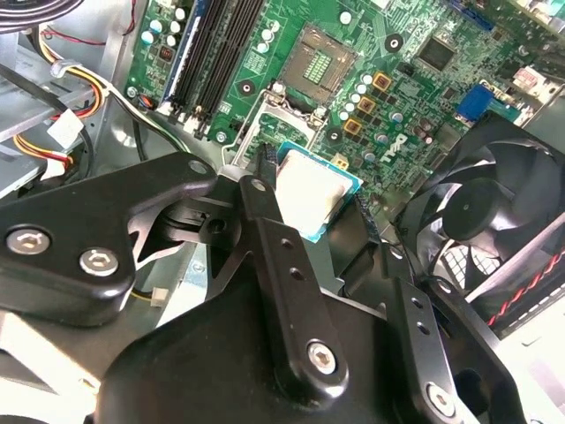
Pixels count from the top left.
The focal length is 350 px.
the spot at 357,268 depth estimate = 5 inches.
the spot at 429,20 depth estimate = 9 inches.
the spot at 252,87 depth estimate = 10 inches.
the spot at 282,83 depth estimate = 10 inches.
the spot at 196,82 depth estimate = 10 inches.
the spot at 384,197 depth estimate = 12 inches.
